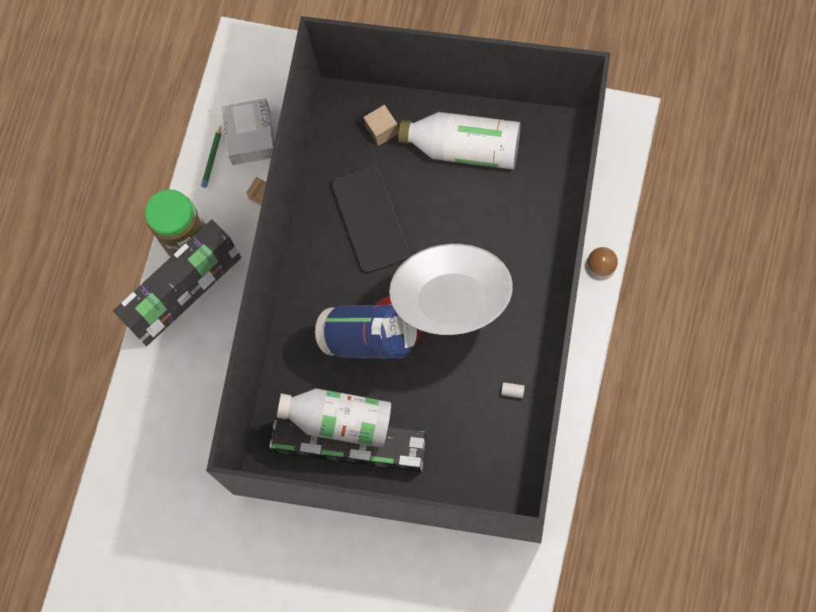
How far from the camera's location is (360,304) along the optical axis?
1960 millimetres

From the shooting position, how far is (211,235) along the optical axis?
1.912 metres

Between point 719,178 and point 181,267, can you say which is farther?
point 719,178

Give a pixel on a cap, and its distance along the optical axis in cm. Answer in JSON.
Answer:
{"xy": [512, 390], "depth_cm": 189.4}

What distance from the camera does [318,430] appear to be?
1.815 meters

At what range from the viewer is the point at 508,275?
1822 millimetres

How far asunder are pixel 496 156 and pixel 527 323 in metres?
0.224

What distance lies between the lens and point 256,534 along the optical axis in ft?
6.185

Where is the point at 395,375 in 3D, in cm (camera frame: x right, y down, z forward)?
(-1.6, 9.1, 192.9)

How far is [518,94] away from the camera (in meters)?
2.006

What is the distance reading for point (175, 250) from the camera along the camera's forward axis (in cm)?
194.4

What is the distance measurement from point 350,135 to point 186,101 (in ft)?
2.691

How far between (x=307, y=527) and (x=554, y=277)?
0.459 metres

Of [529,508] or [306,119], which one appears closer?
[529,508]

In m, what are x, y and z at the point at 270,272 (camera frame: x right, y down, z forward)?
(-0.178, -0.044, 1.910)

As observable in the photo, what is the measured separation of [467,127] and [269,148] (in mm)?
272

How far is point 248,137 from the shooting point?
2.008m

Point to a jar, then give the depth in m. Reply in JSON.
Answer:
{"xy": [172, 219], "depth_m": 1.888}

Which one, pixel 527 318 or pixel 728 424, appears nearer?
pixel 527 318
